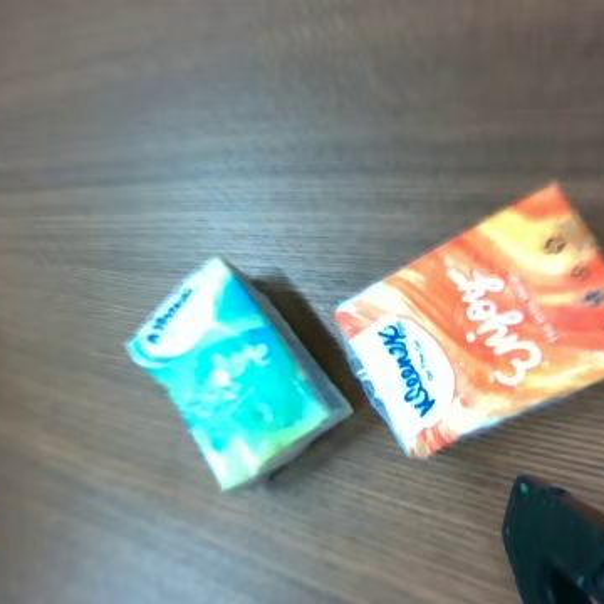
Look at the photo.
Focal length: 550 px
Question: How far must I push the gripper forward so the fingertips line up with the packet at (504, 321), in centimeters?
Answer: roughly 6.2 cm

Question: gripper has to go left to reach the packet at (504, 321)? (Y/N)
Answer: N

